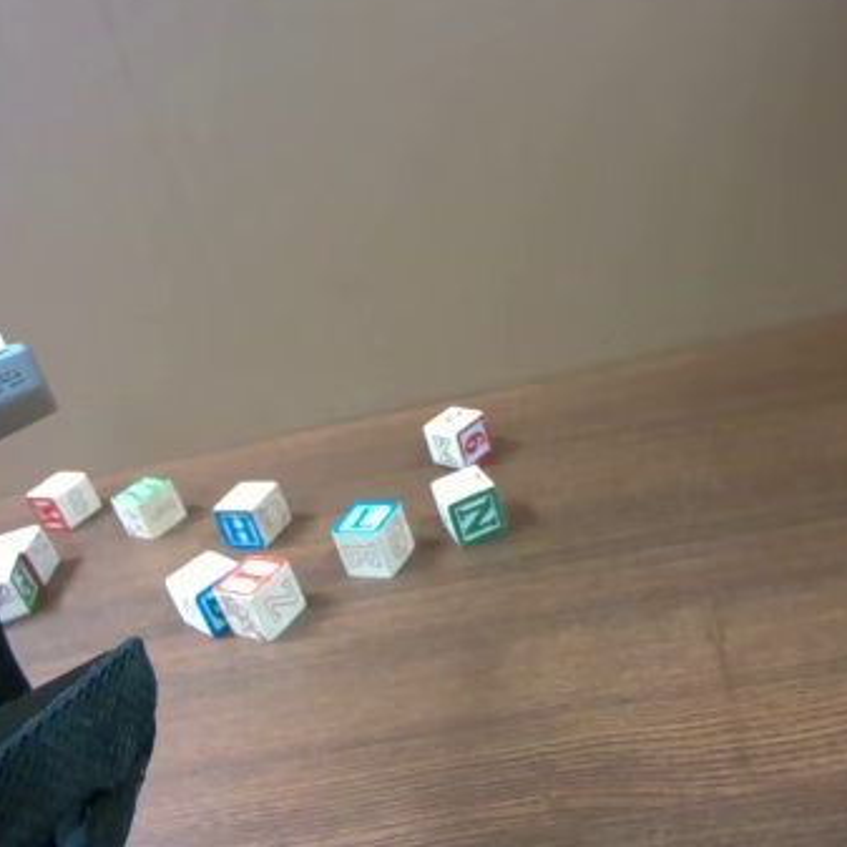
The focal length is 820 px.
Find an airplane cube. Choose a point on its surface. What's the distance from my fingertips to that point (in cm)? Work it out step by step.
Where the fingertips would meet: at (546, 692), depth ≈ 9.5 cm
Airplane cube: at (373, 541), depth ≈ 43.5 cm
Forward = object depth - fingertip depth = 43.5 - 9.5 = 34.0 cm
Right of the fingertips ≈ -9.3 cm
Down from the fingertips ≈ 4.5 cm
Distance = √(forward² + right² + down²) = √(34.0² + (-9.3)² + 4.5²) = 35.5 cm
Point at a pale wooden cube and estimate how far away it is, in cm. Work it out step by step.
Position in the image: (257, 591)
Opposite edges: (241, 560), (278, 635)
Span in the image = √((278 - 241)² + (635 - 560)²) = 84 px
Actual span ≈ 4.4 cm
Depth = focal length · actual span / span in the image = 820 · 4.4 / 84 = 43.0 cm
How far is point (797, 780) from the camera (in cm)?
28.3
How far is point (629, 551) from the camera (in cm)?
41.9
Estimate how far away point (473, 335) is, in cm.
63.3
